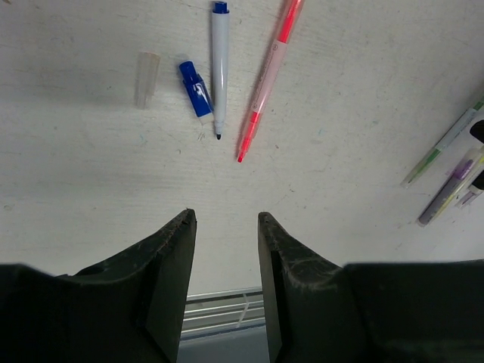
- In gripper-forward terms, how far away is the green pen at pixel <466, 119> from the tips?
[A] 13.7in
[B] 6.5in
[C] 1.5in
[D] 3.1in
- B
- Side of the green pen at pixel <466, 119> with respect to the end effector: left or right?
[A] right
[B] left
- A
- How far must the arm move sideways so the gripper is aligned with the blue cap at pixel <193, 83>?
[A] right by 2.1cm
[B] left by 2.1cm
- B
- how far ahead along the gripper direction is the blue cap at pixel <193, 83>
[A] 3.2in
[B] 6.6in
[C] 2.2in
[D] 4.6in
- A
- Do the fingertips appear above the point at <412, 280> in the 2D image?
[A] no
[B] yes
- B
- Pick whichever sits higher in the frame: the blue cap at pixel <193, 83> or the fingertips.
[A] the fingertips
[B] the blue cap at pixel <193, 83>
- B
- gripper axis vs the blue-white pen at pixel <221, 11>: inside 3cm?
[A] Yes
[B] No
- B
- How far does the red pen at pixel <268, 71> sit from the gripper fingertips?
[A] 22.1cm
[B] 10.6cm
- B
